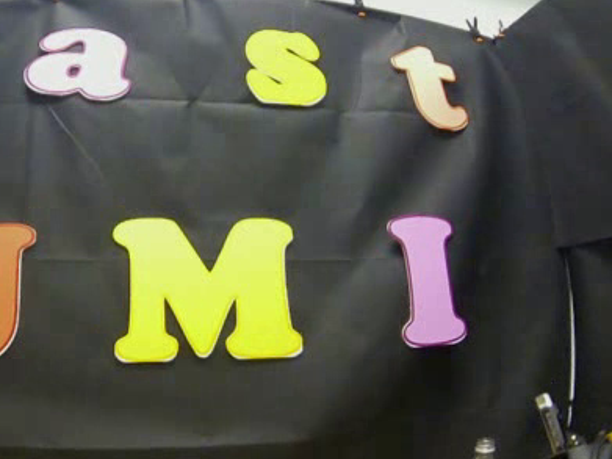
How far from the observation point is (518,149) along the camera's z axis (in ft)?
4.119

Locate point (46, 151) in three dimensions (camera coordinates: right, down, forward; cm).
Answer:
(-50.2, -19.9, 90.3)

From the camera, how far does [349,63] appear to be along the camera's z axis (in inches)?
47.79

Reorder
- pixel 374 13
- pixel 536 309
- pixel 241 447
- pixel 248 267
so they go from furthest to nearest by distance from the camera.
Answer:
pixel 374 13 > pixel 536 309 > pixel 248 267 > pixel 241 447

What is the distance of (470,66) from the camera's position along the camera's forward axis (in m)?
1.336

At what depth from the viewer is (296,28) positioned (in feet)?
3.965

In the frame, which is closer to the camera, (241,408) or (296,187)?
(241,408)

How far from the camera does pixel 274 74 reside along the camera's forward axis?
1137 millimetres

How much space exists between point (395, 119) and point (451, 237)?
322 millimetres

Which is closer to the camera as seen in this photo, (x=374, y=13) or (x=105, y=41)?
(x=105, y=41)

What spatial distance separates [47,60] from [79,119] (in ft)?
0.711

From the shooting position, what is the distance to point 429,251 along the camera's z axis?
104.7 centimetres

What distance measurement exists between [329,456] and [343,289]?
0.358 m

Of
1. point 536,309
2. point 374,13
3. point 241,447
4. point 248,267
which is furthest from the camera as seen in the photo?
point 374,13

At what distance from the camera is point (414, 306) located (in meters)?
0.995

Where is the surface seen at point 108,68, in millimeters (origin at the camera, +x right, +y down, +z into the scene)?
(-400, -430, 1018)

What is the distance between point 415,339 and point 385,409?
0.167 meters

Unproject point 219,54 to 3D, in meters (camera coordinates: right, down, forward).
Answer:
(-0.163, -0.470, 1.106)

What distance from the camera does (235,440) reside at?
80.4 cm

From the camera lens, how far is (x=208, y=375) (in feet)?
2.728

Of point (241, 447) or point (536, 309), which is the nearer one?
point (241, 447)

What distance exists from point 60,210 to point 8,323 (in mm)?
268

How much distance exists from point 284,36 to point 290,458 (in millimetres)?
1070
